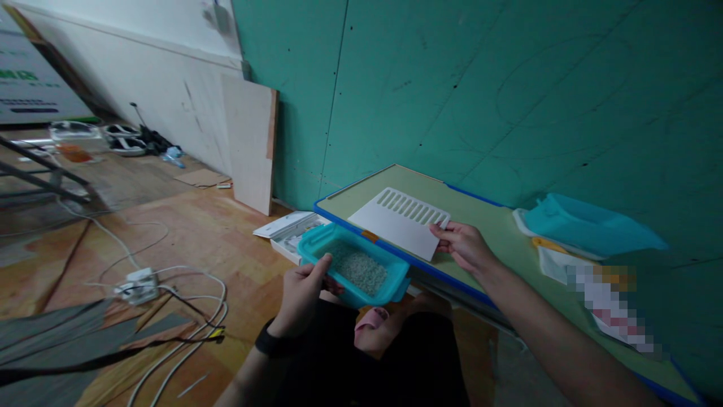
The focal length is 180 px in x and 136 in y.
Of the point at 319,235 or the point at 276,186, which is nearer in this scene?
the point at 319,235

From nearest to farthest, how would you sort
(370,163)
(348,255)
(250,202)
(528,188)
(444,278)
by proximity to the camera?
(444,278) → (348,255) → (528,188) → (370,163) → (250,202)

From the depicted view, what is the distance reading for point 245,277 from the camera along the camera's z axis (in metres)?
0.891

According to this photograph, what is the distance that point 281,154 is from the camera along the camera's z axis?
1039mm

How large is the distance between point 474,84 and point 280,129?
33.36 inches

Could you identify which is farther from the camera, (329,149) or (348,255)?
(329,149)

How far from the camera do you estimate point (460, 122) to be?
1.678ft

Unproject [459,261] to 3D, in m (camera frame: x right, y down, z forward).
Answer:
(0.160, 0.129, 0.292)

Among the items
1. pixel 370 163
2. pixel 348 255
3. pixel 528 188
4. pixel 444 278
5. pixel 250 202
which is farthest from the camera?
pixel 250 202

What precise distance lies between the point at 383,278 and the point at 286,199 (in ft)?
3.919

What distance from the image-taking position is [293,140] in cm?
90.9

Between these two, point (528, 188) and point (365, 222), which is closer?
point (365, 222)

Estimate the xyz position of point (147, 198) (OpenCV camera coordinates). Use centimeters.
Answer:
(-152.1, -3.0, 124.0)

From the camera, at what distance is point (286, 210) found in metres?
1.411

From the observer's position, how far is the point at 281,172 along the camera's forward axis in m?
1.155

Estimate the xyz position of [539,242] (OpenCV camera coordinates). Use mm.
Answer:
(440, 132, 438)

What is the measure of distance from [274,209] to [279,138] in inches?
29.12

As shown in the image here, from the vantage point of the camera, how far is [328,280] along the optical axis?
28.0cm

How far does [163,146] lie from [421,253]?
2594 mm

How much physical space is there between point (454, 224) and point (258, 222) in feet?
4.059

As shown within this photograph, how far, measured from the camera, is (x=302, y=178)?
1.076 meters

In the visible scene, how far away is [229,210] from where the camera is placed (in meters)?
1.216

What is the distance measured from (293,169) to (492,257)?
3.556 feet
